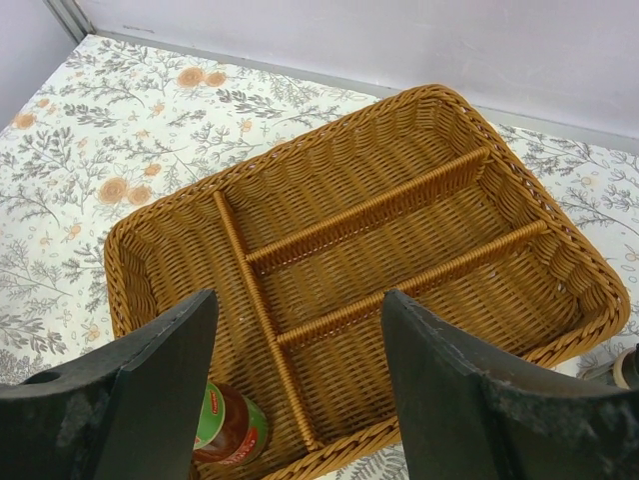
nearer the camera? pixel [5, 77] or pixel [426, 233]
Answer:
Pixel [426, 233].
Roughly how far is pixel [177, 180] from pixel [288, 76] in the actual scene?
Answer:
20.8 centimetres.
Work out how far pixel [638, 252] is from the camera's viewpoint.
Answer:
41.9 centimetres.
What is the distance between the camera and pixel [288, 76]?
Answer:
58.7 centimetres.
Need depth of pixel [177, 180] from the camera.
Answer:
52.8 centimetres.
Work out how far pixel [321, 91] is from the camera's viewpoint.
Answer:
56.6 centimetres.
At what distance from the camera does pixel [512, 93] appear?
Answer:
50.9 centimetres.
